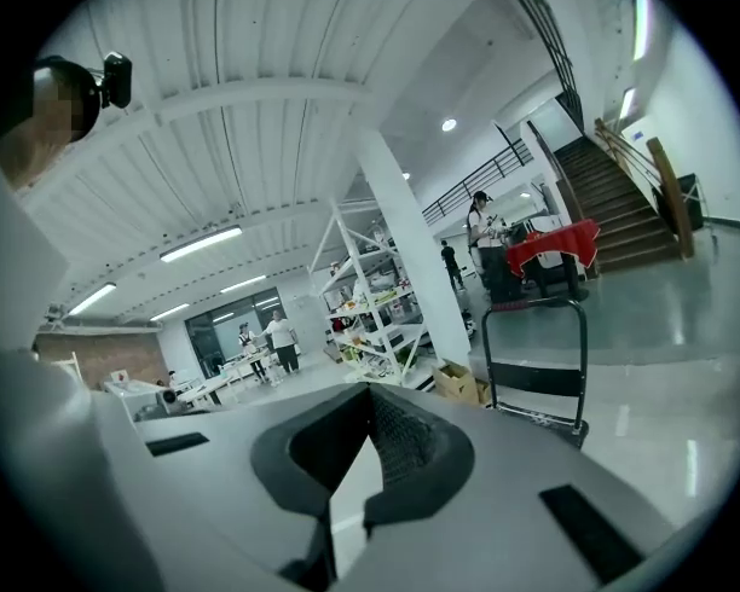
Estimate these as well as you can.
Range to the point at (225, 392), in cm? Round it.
About 393 centimeters.
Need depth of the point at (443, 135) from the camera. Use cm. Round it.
About 487 centimeters.
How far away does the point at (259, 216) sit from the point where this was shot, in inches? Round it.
About 96 inches.
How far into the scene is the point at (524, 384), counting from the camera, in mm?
About 688 millimeters.
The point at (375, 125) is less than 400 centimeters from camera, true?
Yes.
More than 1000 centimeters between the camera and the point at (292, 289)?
No.
